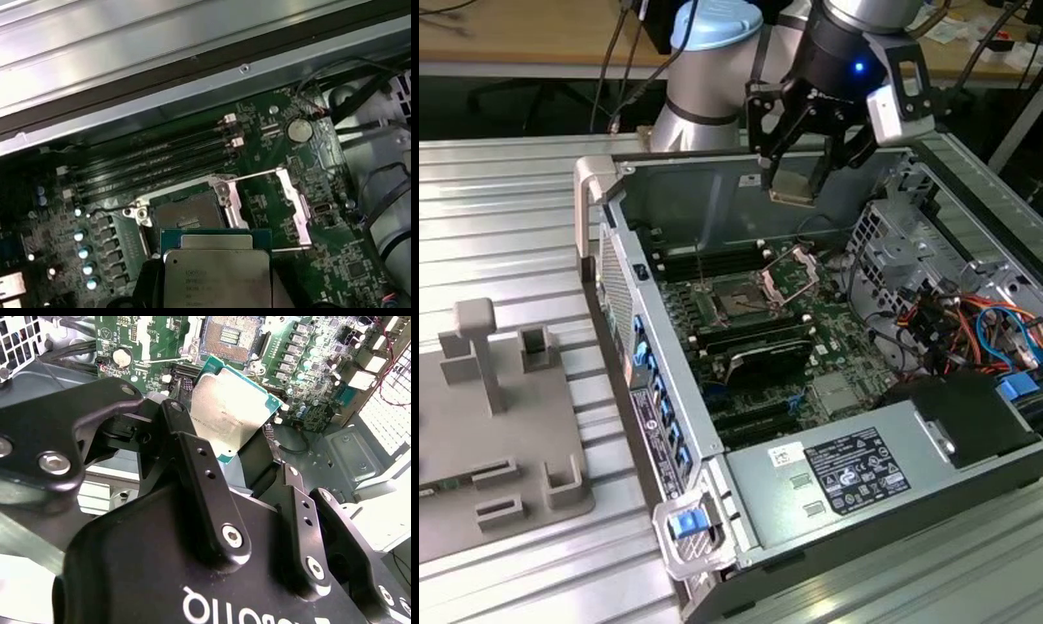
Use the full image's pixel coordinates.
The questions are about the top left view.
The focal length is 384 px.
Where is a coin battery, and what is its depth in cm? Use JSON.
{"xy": [299, 131], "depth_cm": 32.1}
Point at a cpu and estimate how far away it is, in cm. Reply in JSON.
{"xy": [213, 299], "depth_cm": 14.3}
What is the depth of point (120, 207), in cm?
32.7
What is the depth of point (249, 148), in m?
0.328
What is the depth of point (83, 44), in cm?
37.2
